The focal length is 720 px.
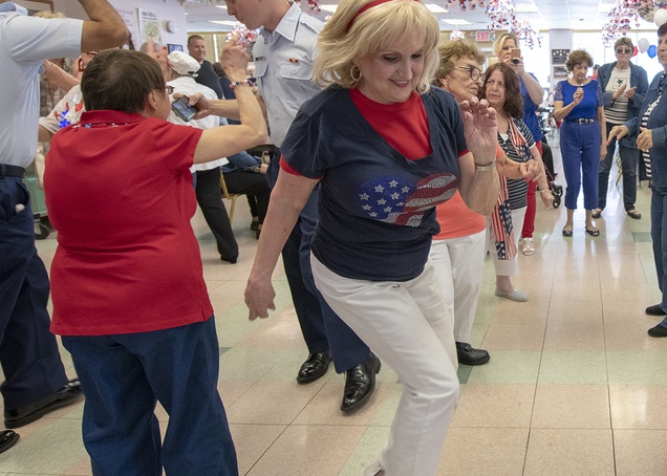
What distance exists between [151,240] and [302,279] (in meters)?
1.43

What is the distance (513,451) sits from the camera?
258cm

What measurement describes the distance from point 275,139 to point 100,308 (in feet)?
4.78

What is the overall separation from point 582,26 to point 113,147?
2443 centimetres

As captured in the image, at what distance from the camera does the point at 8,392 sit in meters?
3.15

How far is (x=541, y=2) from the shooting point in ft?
51.1

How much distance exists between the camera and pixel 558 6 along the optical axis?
1636 centimetres

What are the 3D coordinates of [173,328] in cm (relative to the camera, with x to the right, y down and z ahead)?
(-42, 24, 197)

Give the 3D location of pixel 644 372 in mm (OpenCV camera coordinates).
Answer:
(1407, 611, 3143)

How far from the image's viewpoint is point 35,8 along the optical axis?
29.8ft

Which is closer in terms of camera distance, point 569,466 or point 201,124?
point 569,466

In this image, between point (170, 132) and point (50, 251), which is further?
point (50, 251)

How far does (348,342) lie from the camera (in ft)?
10.1

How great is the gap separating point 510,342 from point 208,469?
202 cm

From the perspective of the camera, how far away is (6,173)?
9.17 ft

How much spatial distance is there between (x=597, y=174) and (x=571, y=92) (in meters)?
0.76

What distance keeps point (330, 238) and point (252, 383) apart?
5.44 feet

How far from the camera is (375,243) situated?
1.89m

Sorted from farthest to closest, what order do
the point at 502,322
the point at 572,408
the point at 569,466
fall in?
1. the point at 502,322
2. the point at 572,408
3. the point at 569,466

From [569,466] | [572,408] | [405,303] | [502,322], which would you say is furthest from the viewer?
[502,322]

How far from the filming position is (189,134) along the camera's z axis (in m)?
1.93

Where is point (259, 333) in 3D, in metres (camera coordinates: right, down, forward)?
(-0.41, 0.54, 4.11)

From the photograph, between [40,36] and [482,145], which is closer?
[482,145]
